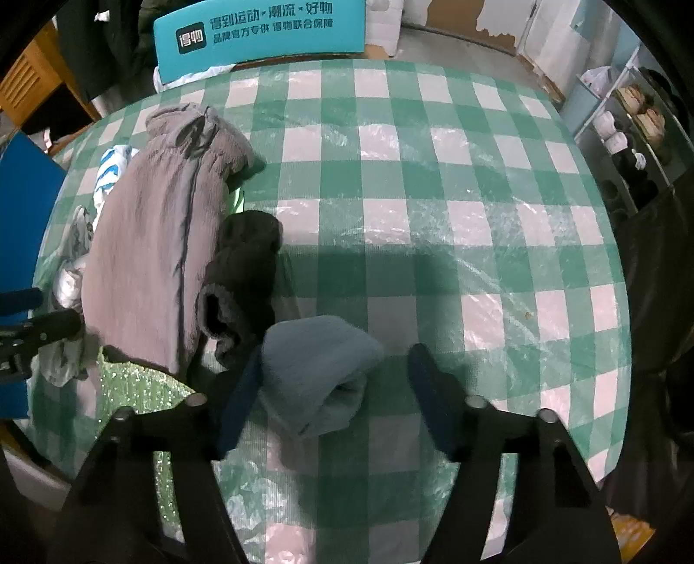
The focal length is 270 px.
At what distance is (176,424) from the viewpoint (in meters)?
0.060

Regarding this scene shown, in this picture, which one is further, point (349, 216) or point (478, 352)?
point (349, 216)

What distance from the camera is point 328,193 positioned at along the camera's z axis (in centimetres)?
17.9

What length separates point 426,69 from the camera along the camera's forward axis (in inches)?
7.48

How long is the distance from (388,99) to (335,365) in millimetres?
215

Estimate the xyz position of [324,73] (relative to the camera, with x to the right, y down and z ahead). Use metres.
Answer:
(-0.011, -0.192, 0.193)

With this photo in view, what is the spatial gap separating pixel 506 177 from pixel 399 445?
0.208 meters

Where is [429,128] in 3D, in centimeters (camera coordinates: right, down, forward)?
(7.7, -12.6, 18.6)

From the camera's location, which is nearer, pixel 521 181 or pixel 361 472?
pixel 361 472

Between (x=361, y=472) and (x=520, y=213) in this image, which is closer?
(x=361, y=472)

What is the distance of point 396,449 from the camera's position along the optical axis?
126 mm

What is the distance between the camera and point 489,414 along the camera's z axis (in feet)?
0.212

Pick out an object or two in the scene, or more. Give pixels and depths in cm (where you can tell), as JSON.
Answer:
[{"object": "glittery green fabric", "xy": [134, 390], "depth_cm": 10.5}, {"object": "teal box", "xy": [260, 31]}, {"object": "green-and-white checked table", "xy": [433, 182], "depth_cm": 17.7}, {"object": "folded pale blue cloth", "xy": [316, 369], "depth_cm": 10.5}]

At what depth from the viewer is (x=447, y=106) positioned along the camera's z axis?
188mm

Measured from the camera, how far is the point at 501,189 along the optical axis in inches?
6.72

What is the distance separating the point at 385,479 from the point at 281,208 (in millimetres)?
184

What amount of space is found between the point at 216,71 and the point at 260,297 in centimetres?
41.1

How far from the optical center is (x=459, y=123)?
18.5cm
